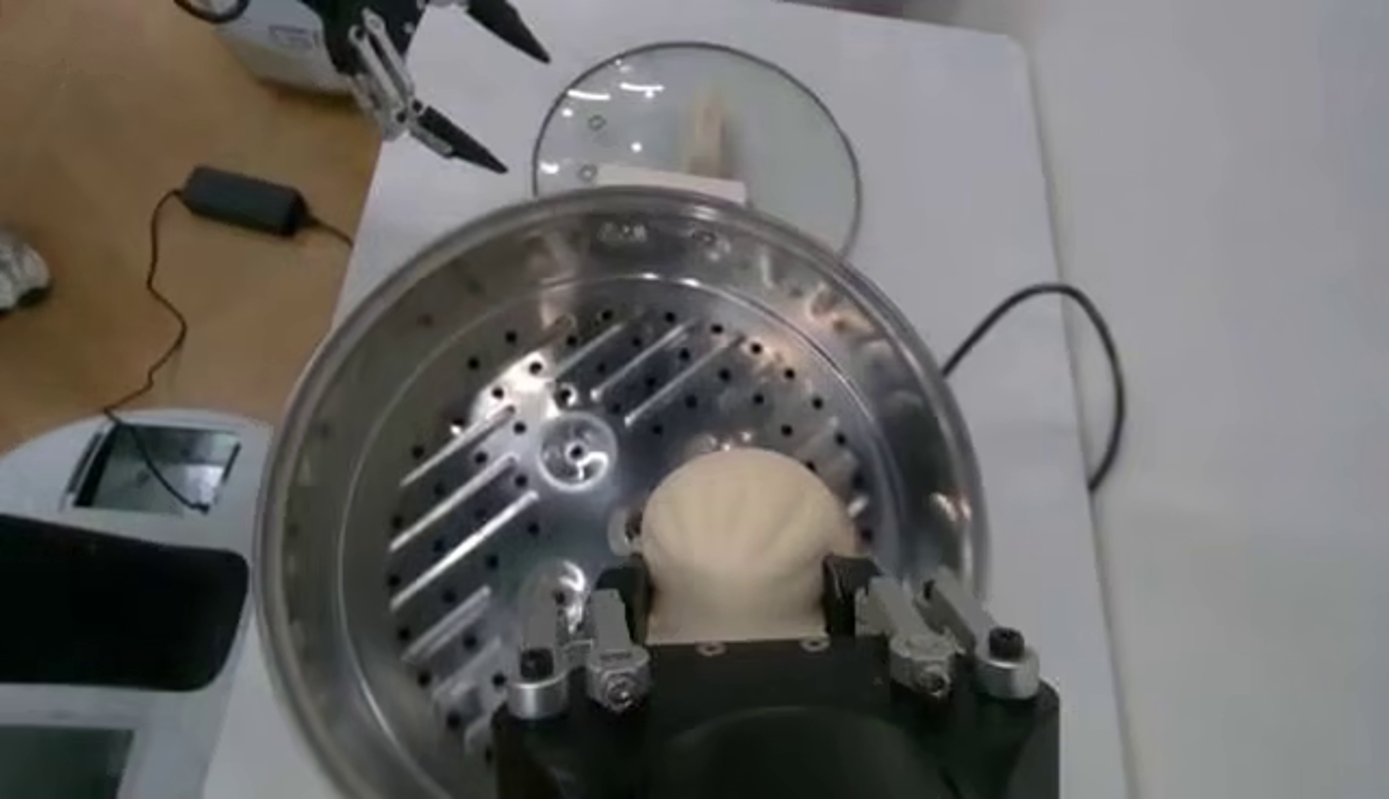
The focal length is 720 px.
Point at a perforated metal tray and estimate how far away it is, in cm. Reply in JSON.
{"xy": [623, 331], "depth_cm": 39.3}
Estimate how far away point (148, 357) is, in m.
1.264
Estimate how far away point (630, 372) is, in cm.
38.6
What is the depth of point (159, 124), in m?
1.444
